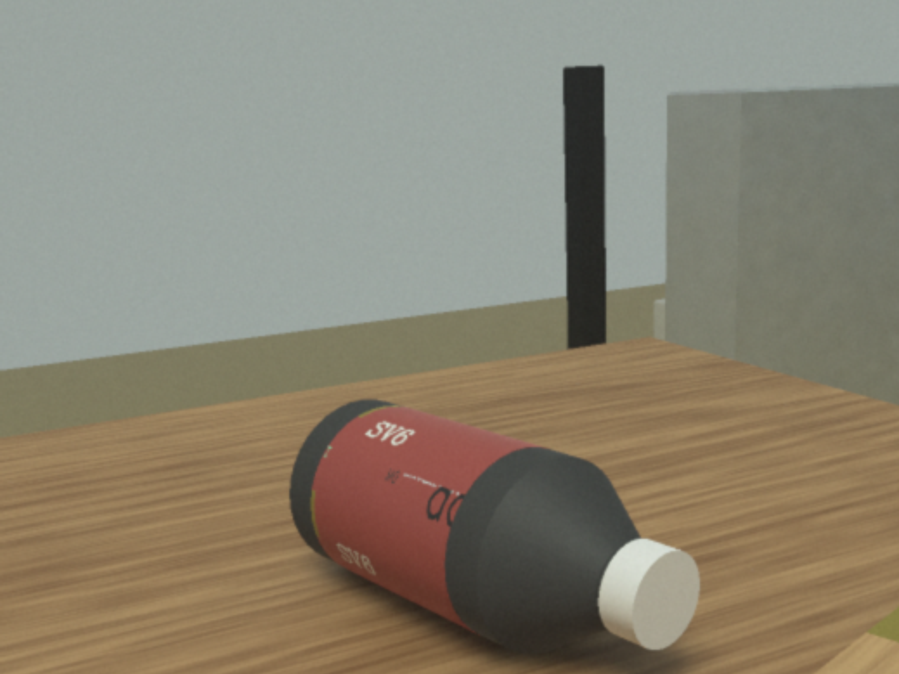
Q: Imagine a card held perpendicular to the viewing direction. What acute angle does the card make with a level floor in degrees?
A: 78°
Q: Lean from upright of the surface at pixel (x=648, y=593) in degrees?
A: 0°
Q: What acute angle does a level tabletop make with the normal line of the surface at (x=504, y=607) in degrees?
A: 11°
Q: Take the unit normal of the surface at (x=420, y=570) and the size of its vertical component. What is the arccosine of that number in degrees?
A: 83°
